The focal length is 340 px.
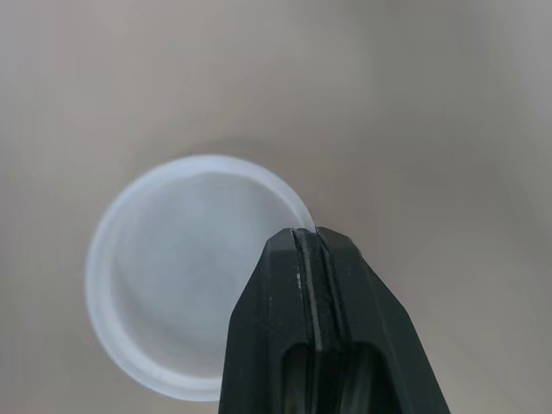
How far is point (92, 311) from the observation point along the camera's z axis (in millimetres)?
96

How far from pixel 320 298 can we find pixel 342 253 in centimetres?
1.3

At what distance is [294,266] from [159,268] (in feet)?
0.168

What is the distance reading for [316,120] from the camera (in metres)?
0.108

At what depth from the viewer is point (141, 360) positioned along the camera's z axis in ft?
0.313

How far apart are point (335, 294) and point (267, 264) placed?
0.051 feet

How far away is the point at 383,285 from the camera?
69 millimetres

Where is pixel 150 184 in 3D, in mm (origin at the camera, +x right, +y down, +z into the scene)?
(-38, -7, 102)

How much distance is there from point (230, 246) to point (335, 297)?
0.158ft

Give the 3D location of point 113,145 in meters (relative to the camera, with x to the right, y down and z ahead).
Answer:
(-0.051, -0.019, 0.105)

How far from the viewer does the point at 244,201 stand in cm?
10.2

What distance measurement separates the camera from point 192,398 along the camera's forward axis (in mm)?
95

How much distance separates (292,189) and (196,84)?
47 mm

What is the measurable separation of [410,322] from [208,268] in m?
0.062

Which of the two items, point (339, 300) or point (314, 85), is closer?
point (339, 300)

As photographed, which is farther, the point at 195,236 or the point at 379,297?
the point at 195,236

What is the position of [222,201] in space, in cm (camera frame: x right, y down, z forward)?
(-1.6, -0.2, 10.2)

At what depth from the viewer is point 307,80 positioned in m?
0.111

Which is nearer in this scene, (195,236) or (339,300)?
(339,300)

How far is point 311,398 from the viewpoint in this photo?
0.060 metres

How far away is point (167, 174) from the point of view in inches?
4.03
